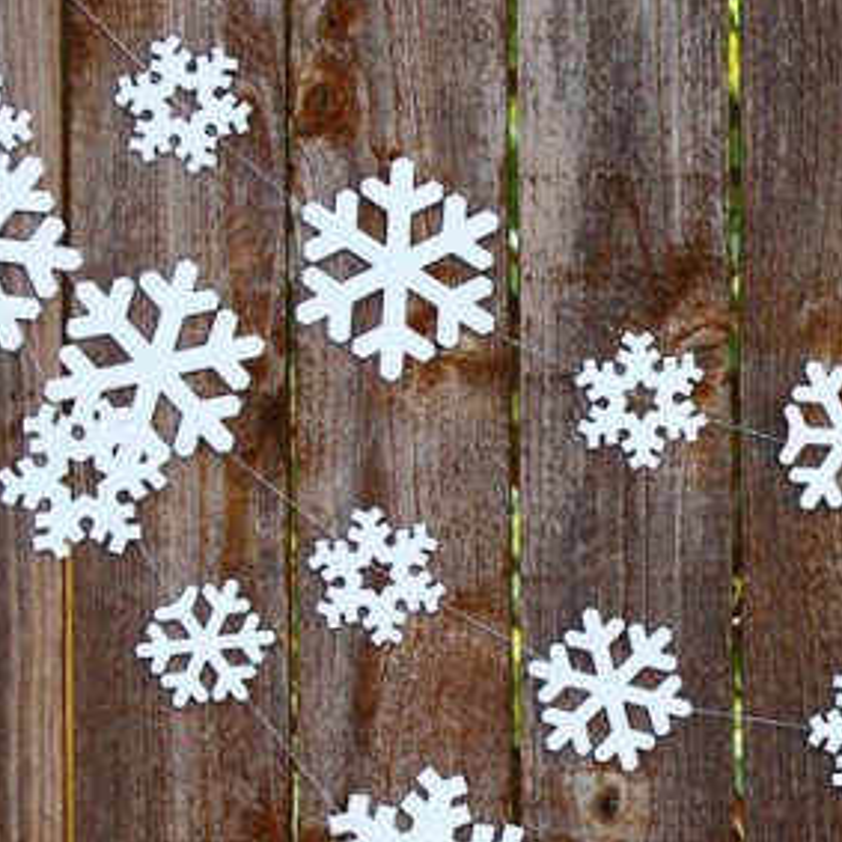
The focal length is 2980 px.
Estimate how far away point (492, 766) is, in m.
1.38
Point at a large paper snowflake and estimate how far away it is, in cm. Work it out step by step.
Pixel: (397, 269)
Endpoints: (304, 275), (492, 263)
Span in the image = √((492 − 304)² + (275 − 263)²) = 188 px
Real span ≈ 8.7 cm
Depth = focal length × real span / span in the image = 2980 × 8.7 / 188 = 137.9 cm
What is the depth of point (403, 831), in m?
1.38
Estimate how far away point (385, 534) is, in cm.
138.6
